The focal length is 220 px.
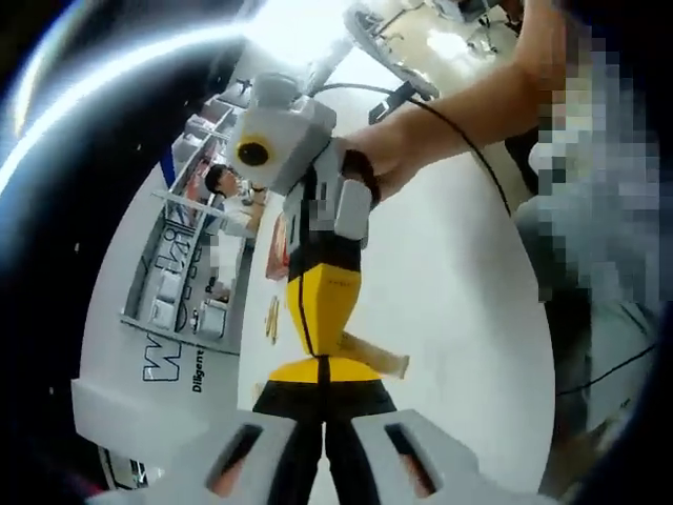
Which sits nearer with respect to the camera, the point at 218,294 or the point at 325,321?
the point at 325,321

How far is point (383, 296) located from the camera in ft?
1.092

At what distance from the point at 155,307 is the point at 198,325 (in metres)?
0.490

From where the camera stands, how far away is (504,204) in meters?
0.197

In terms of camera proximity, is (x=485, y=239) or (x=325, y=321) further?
(x=485, y=239)

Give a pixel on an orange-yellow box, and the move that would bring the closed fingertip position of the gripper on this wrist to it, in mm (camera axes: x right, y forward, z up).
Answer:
[276, 247], offset (-187, 614, 77)

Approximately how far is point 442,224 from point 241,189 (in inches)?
58.23

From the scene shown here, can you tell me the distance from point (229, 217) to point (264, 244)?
590 millimetres

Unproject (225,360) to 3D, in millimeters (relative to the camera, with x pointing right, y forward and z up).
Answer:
(-1274, 2235, -1253)

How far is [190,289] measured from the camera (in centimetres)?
234.7

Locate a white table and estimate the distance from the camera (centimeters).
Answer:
[462,316], 21.2 centimeters

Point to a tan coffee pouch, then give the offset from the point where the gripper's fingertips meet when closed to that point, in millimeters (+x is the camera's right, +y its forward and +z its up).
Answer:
(376, 358), offset (33, 14, -19)

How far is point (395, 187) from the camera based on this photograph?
0.652ft

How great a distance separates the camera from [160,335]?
6.151ft

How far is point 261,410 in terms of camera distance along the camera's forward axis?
60 mm

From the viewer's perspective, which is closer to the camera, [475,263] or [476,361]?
[476,361]

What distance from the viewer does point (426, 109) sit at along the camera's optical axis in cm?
16.4

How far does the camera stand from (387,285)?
0.331 metres

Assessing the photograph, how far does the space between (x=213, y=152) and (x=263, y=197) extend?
246.2 centimetres

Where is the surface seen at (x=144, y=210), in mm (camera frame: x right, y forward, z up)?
(-2668, 2278, 638)
